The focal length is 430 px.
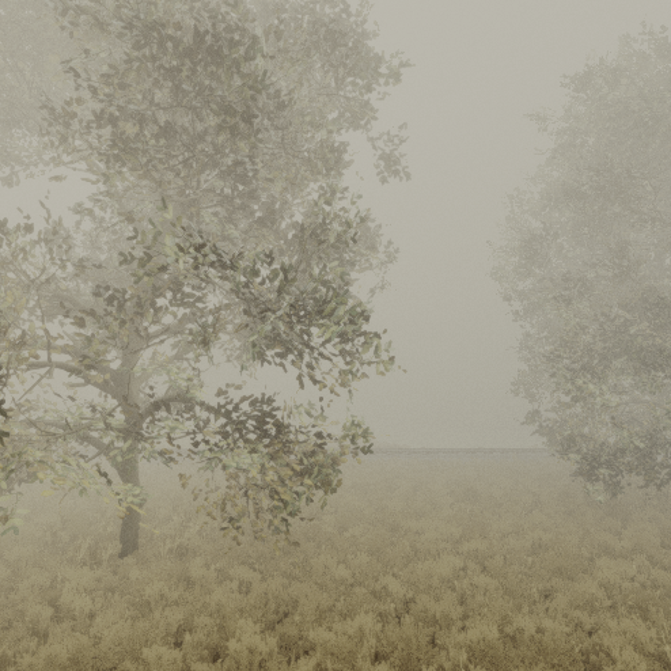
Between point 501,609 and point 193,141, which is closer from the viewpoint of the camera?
point 193,141

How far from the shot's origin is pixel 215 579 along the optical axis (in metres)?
9.44

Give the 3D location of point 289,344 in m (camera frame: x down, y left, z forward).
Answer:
(0.14, 0.87, 8.07)

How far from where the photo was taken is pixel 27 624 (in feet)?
23.1

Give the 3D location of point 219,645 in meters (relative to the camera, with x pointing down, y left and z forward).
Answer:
(4.62, 1.77, 6.74)

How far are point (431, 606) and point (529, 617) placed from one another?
1.67 m

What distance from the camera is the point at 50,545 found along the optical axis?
1071cm

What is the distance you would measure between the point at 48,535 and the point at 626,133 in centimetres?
2084

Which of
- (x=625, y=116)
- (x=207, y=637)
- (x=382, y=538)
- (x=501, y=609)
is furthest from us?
(x=625, y=116)

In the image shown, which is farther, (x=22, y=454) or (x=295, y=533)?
(x=295, y=533)

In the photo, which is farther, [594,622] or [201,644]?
[594,622]

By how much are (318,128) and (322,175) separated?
1.10 m

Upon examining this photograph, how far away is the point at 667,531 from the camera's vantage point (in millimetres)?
13418

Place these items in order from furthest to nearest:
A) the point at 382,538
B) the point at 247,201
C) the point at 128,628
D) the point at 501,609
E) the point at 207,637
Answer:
the point at 382,538 → the point at 247,201 → the point at 501,609 → the point at 207,637 → the point at 128,628

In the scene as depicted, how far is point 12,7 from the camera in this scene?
31.0 feet

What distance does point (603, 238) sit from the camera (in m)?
15.3

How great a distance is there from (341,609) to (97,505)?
1139cm

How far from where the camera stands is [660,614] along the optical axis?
7.44m

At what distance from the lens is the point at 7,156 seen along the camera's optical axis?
10.3 meters

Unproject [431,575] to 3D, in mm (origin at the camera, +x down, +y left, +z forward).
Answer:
(4926, -1946, 9453)

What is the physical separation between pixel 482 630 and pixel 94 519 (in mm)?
12088

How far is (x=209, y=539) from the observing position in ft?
38.8

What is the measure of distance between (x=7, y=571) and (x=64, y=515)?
3897 millimetres
